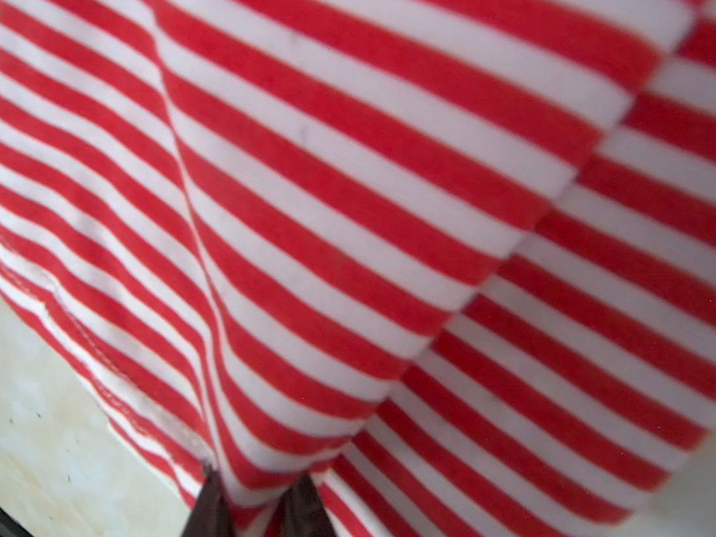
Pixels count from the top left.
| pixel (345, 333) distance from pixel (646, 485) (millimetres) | 58 |
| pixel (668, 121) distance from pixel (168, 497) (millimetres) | 158 |
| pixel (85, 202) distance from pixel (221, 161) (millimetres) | 49 |
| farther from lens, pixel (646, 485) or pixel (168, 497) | pixel (168, 497) |
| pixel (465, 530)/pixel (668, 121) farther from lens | pixel (465, 530) |
